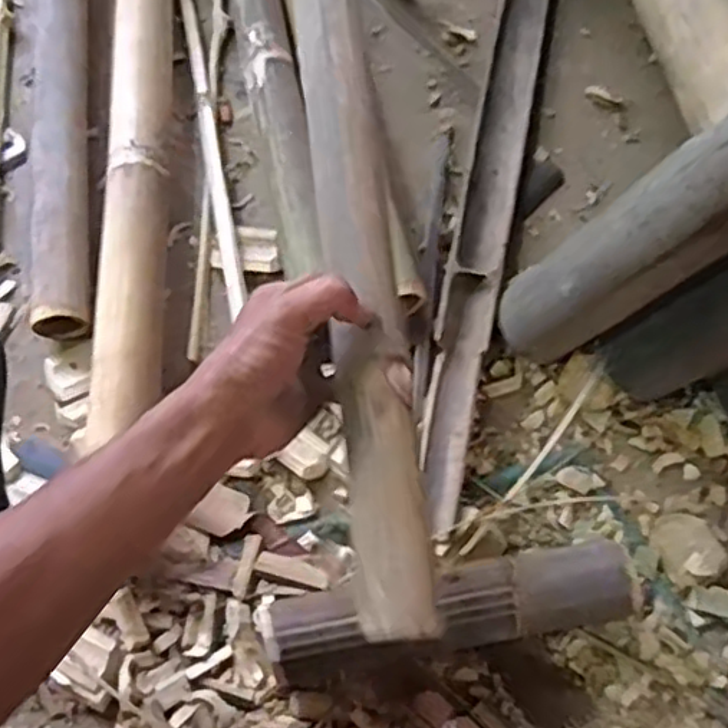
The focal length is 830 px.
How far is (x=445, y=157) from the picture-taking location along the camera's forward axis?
2.545 ft

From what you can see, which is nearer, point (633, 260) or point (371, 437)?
point (371, 437)

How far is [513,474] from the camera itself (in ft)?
2.208

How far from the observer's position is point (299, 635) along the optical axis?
55.6cm

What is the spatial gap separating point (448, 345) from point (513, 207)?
5.83 inches

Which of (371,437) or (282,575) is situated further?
(282,575)

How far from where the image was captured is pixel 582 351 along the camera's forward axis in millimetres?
699

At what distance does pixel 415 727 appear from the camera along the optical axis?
1.952 ft

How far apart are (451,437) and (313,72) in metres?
0.289

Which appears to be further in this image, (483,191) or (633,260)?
(483,191)

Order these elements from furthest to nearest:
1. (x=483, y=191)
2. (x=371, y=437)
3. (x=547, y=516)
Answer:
(x=483, y=191) > (x=547, y=516) > (x=371, y=437)

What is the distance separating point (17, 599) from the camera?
363mm

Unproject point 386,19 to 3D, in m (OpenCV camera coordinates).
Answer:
(0.021, -0.347, 0.839)

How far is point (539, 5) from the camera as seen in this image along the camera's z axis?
83.5 cm

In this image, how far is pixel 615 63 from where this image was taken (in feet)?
2.747

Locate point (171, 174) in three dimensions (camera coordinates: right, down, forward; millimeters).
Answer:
(-177, -173, 746)

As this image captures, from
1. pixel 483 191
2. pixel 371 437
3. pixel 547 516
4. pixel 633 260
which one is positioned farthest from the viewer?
pixel 483 191

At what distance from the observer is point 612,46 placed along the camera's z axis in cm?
84.8

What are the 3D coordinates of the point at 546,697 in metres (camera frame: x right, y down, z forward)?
(0.129, 0.239, 0.611)

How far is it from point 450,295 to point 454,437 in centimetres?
12.3

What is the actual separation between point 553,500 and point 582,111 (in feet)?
1.257

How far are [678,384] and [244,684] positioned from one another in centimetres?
40.5

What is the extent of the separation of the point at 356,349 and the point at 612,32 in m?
0.546
